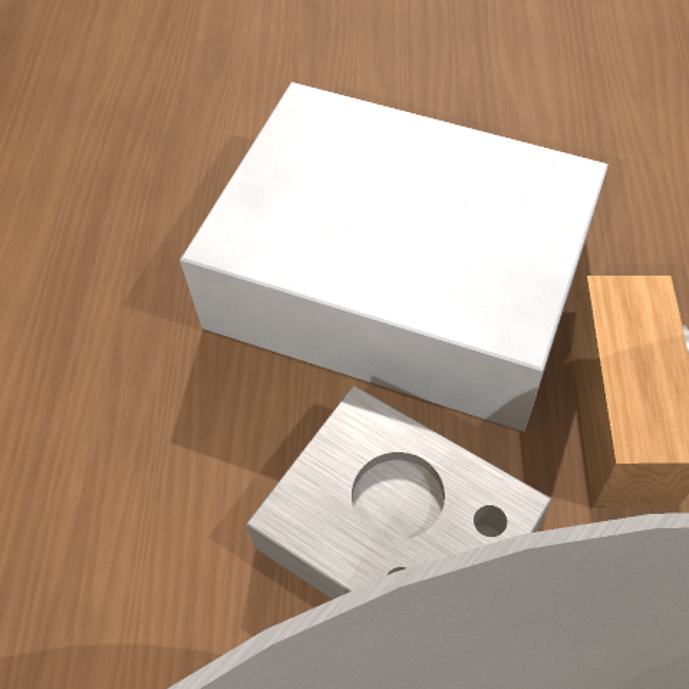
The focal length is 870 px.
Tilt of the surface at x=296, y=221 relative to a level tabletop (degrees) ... 0 deg
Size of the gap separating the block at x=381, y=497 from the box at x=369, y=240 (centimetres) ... 1.4cm
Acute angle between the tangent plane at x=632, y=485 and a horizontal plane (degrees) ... 90 deg
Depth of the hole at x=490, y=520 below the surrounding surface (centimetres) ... 1.7cm
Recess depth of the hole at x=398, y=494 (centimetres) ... 0.6cm
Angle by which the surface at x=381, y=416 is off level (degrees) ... 0 deg
